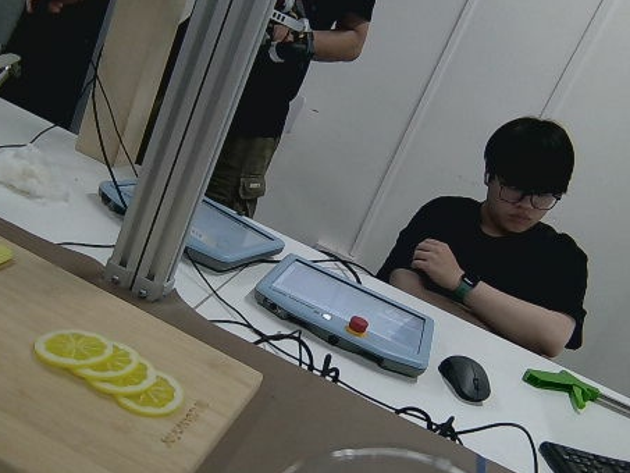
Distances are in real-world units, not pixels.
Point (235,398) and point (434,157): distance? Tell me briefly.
~2.02m
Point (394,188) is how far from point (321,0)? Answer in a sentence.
It comes to 1.04m.
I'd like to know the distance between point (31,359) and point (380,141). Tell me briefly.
2.10m or so.
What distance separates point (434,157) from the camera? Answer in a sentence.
The depth is 2.45m.
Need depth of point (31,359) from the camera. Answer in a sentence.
The camera is 0.49m from point (31,359).
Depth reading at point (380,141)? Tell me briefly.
Approximately 2.48m.
